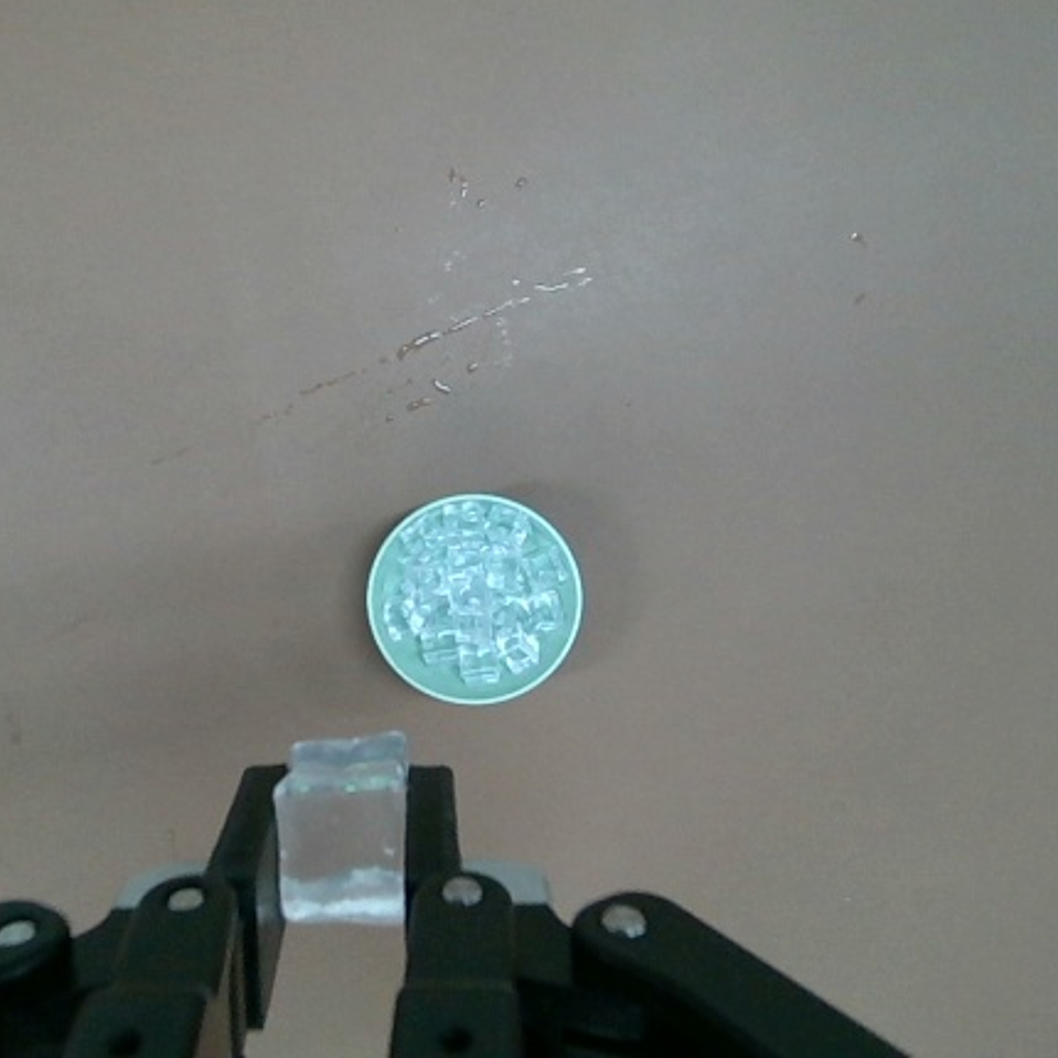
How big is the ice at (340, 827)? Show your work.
Actual size: about 2.8 cm
Edge pixels: (340, 739), (340, 921)
Apparent size = 921 - 739 = 182 px
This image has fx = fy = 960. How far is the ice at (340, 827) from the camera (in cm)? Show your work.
Depth = focal length * actual size / apparent size = 960 * 2.8 / 182 = 14.8 cm
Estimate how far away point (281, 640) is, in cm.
65.8
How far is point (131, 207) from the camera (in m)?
0.632
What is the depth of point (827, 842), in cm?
65.9
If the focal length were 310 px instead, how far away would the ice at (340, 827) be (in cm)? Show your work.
Depth = focal length * actual size / apparent size = 310 * 2.8 / 182 = 4.8 cm
